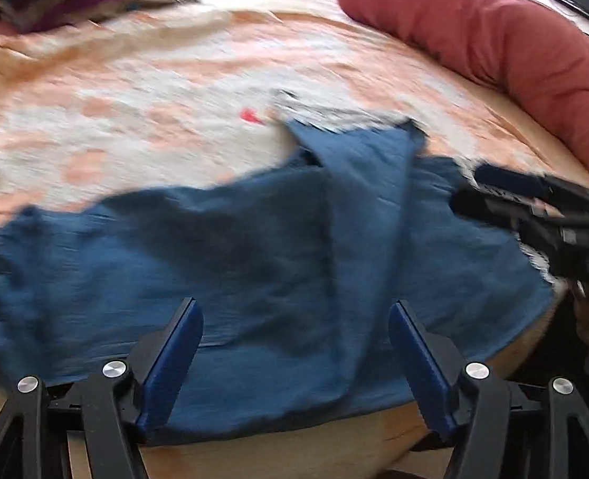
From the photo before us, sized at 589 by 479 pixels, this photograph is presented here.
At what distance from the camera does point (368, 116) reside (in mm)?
403

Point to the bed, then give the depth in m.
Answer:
[141, 97], 0.344 m

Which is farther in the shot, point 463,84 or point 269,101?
point 463,84

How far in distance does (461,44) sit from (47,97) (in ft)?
2.843

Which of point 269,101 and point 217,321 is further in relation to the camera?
point 269,101

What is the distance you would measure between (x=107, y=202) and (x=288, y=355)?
6.21 inches

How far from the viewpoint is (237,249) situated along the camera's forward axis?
0.627 ft

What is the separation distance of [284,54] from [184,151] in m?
0.335

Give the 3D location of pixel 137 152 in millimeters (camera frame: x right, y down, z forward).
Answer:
(-151, -82, 278)

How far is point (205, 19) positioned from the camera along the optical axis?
1.682ft

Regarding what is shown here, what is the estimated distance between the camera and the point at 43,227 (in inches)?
5.79

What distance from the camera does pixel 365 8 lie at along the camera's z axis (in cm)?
76.4

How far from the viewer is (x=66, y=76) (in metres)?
0.352

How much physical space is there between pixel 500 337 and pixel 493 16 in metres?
0.749

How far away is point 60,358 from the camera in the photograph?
11.9 cm

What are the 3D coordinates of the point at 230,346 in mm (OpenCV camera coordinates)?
(-34, 57, 164)

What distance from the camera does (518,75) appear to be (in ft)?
1.930

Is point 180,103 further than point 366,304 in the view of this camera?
Yes
